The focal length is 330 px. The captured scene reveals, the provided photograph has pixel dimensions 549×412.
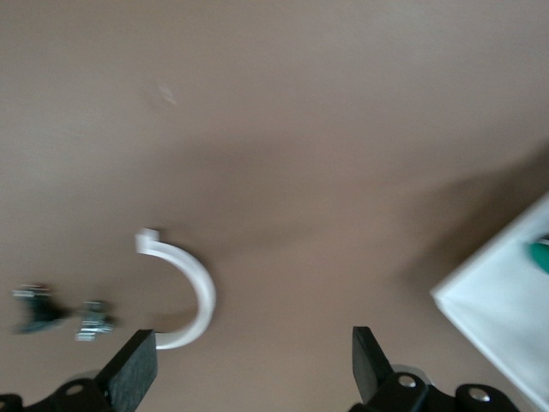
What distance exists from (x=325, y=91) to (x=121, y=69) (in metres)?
0.227

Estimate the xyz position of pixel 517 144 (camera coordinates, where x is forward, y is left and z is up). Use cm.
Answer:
(38.3, -27.9, 7.6)

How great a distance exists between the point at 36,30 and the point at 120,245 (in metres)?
0.259

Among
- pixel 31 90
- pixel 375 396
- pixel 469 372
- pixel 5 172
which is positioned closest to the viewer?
pixel 375 396

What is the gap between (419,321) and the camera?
0.472 metres

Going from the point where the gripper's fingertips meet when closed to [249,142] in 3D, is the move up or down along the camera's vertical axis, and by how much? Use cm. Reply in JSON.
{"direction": "up", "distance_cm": 14.0}

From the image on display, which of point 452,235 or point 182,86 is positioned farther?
point 452,235

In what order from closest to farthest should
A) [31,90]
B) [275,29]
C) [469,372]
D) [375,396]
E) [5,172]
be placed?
1. [375,396]
2. [275,29]
3. [31,90]
4. [5,172]
5. [469,372]

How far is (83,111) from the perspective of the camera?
1.247 ft

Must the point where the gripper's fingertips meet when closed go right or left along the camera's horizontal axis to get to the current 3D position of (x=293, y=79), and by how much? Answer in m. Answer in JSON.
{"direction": "right", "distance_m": 0.029}

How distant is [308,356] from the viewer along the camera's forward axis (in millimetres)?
498

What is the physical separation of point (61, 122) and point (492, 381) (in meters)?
0.701

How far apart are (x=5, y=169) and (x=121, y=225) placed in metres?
0.152

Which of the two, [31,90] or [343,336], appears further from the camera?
[343,336]

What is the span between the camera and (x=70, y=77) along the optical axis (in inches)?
14.48

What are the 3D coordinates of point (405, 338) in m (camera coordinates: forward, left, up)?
(0.483, -0.187, -0.188)

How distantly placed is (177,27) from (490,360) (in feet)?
2.015

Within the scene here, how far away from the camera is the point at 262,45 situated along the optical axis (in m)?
0.353

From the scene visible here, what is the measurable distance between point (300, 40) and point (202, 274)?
30.6 centimetres

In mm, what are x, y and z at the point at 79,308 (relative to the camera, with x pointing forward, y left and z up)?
(476, 286, -143)

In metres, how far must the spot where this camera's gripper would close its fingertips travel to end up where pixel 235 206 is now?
0.264

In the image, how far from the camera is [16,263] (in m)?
0.452

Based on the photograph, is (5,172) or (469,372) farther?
(469,372)

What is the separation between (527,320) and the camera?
461 millimetres

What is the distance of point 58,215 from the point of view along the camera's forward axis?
1.399 ft

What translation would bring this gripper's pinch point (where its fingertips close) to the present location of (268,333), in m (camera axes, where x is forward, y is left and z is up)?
(0.320, 0.002, -0.118)

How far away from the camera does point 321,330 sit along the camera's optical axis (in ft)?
1.575
